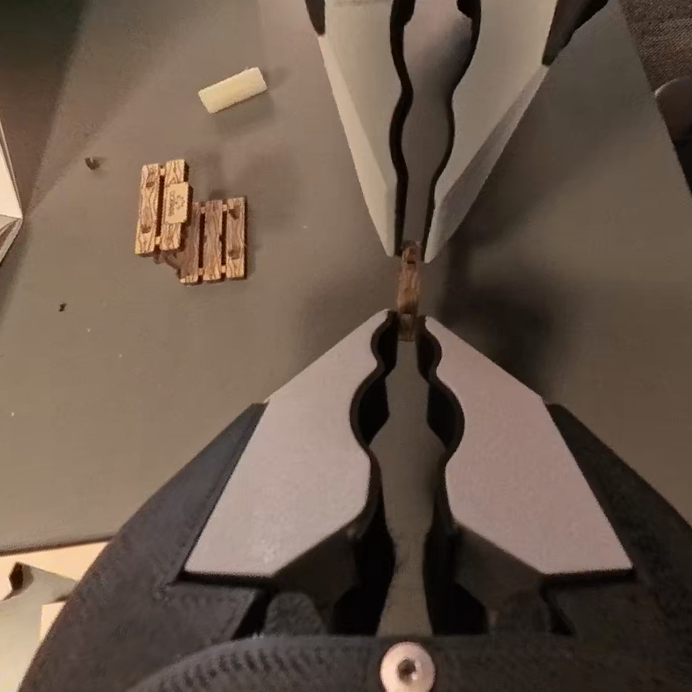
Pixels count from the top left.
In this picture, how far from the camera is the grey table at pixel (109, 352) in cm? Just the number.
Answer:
18.7
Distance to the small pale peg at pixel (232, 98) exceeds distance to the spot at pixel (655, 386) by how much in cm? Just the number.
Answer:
7.0
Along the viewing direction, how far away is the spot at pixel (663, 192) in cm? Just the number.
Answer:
15.9
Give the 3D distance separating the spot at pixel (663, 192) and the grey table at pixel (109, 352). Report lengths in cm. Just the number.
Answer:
22.1
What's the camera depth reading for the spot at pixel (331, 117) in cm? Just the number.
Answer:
20.1
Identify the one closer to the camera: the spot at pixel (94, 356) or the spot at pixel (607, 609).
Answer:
spot at pixel (607, 609)
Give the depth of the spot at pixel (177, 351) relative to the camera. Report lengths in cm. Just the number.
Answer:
18.1
